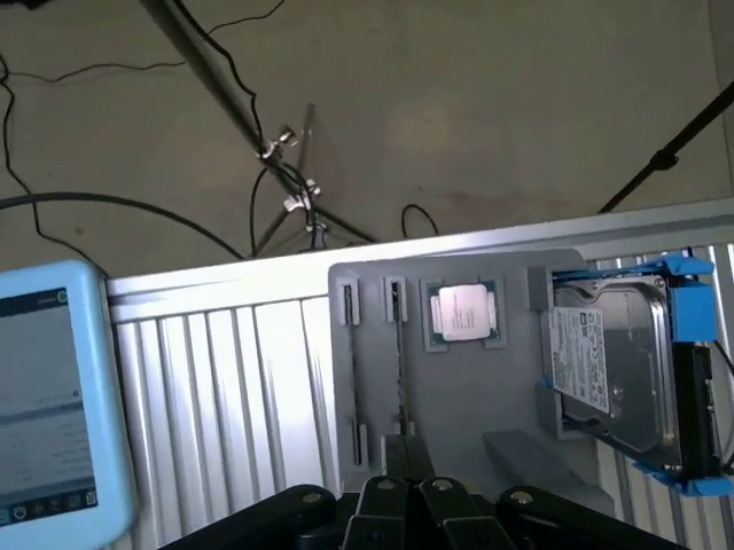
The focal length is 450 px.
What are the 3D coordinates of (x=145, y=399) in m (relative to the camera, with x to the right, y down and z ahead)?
(-0.180, 0.097, 0.366)

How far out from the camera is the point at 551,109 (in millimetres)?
1260

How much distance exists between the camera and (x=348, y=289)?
341 mm

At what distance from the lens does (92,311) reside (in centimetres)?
33.7

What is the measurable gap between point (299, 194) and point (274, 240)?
0.35 meters

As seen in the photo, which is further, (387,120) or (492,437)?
(387,120)

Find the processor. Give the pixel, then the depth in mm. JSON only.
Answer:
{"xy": [465, 313], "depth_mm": 350}

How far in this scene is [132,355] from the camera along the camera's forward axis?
0.37 m

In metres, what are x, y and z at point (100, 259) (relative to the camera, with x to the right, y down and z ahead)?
(-0.722, -0.056, 1.217)

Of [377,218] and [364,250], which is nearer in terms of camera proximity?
[364,250]

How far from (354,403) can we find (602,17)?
56.63 inches

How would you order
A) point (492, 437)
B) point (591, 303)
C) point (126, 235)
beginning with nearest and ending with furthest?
point (591, 303)
point (492, 437)
point (126, 235)

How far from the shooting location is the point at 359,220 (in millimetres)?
1225

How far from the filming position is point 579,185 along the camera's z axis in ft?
4.09

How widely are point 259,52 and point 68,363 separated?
116.0 cm

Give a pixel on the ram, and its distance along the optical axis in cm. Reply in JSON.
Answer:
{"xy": [400, 356], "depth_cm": 35.4}

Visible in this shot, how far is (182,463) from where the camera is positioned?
36.4 centimetres

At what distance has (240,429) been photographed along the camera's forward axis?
0.37 m

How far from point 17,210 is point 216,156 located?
564mm
